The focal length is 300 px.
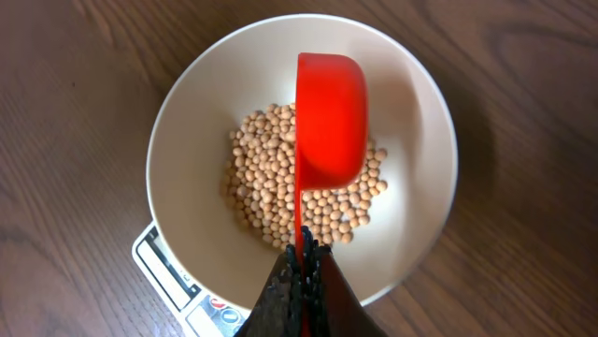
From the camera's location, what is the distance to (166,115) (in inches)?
7.18

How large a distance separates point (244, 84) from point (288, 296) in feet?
0.548

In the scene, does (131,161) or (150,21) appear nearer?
(131,161)

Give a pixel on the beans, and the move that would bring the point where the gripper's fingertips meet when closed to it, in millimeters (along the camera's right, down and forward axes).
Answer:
(266, 187), offset (-21, -20, 126)

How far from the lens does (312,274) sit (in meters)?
0.078

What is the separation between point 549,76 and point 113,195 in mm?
397

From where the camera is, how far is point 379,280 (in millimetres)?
148

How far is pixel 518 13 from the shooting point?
261 mm

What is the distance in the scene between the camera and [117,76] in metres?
0.316

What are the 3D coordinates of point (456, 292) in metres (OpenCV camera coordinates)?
(0.119, 0.094, 0.224)

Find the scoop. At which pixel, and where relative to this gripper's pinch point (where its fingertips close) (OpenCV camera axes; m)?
(326, 118), offset (0.011, -0.052, 0.012)

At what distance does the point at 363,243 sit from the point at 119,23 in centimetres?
34.2

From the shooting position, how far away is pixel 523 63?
251mm

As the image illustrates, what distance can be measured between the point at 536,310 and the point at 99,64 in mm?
451

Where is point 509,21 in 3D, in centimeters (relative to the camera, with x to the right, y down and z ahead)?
(18.5, -12.6, 26.1)

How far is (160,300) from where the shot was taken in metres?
0.261

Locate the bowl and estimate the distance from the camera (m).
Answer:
[187, 131], 0.196 m

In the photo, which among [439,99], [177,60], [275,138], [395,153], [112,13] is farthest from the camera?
[112,13]

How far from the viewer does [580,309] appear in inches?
8.25
